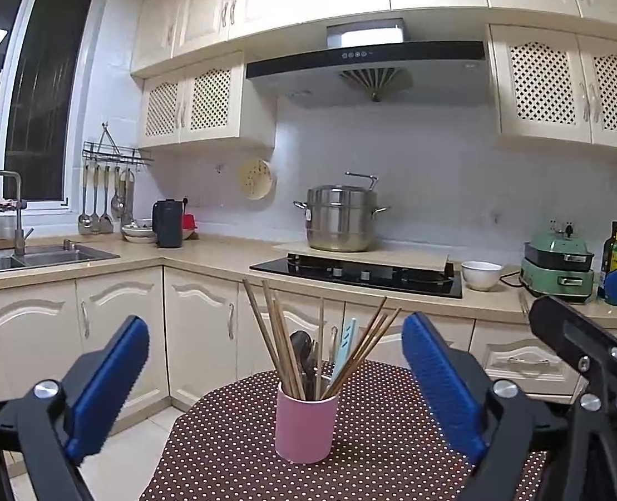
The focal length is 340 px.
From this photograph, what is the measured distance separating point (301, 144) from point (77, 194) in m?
1.237

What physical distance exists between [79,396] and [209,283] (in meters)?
1.272

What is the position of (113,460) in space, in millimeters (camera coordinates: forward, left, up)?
(1020, 748, -872)

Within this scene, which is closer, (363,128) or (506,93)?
(506,93)

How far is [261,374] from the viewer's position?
665 millimetres

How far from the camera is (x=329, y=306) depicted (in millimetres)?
1097

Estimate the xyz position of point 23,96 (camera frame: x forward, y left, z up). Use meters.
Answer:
(1.134, 1.411, 0.753)

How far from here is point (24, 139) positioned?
1.202 meters

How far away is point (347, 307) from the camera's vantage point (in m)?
1.070

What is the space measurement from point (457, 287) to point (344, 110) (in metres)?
1.003

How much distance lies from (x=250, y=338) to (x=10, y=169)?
1.423 meters

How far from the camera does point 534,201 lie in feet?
4.126

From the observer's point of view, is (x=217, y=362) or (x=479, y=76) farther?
(x=217, y=362)

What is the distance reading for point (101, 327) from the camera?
1.119 meters

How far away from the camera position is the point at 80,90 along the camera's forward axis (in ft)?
4.618

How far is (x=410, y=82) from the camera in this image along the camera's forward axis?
1.271 m

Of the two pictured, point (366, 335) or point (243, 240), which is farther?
point (243, 240)
